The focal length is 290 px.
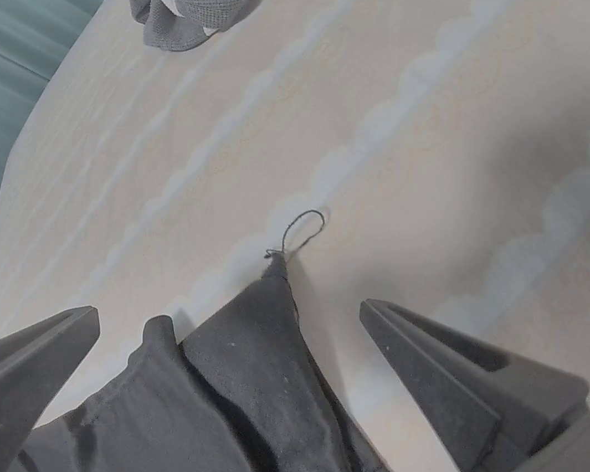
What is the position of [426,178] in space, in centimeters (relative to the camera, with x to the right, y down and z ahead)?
(5.2, -2.0, 11.0)

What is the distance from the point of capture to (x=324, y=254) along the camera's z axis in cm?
12.5

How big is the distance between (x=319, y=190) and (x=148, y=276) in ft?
0.415

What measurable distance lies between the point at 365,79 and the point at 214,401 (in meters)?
0.171

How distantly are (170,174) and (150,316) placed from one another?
98 mm

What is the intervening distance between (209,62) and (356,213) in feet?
0.561

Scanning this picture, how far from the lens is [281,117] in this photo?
0.149 m

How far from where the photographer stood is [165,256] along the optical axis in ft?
0.563

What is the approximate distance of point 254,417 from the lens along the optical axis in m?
0.122

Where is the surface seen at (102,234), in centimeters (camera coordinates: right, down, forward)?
(-16.8, 0.5, 22.0)

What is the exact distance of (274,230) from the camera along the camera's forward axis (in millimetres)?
138

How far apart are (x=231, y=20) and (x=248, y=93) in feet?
0.278

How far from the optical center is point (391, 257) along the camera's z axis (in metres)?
0.112

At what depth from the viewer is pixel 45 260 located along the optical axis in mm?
290

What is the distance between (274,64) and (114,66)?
33.5cm

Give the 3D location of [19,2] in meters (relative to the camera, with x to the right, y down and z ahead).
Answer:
(-1.160, -0.969, 0.579)

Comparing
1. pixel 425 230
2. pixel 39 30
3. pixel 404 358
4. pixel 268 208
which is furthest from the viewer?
pixel 39 30

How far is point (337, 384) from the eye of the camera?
113 millimetres

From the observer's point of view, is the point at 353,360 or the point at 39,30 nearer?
the point at 353,360

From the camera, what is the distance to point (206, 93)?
0.609ft

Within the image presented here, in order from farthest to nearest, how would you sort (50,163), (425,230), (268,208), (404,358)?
(50,163) → (268,208) → (425,230) → (404,358)

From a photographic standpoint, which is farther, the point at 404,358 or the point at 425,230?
the point at 425,230

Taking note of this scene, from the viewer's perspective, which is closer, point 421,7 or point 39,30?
point 421,7
